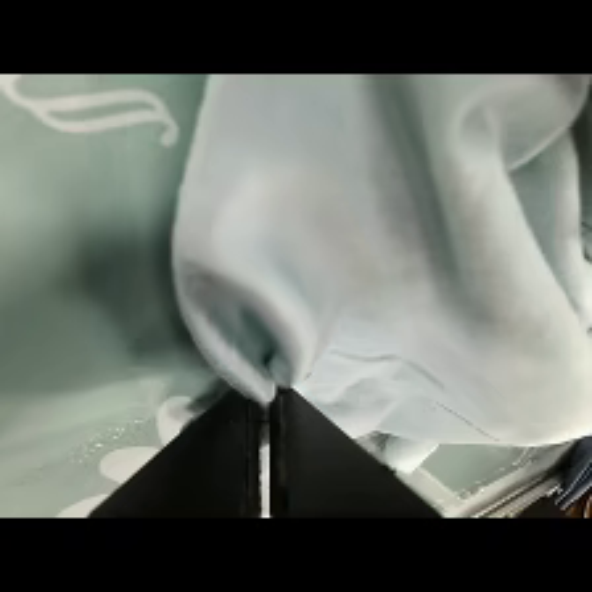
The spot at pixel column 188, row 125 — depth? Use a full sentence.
In this image, the depth of the spot at pixel column 188, row 125 is roughly 4.5 in.
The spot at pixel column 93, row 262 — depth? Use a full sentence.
In this image, the depth of the spot at pixel column 93, row 262 is roughly 4.7 in.
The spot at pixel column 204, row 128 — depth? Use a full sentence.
In this image, the depth of the spot at pixel column 204, row 128 is roughly 4.6 in.
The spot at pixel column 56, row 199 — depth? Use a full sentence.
In this image, the depth of the spot at pixel column 56, row 199 is roughly 4.3 in.
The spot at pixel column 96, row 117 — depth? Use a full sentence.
In this image, the depth of the spot at pixel column 96, row 117 is roughly 4.1 in.
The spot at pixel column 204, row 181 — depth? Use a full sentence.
In this image, the depth of the spot at pixel column 204, row 181 is roughly 4.8 in.
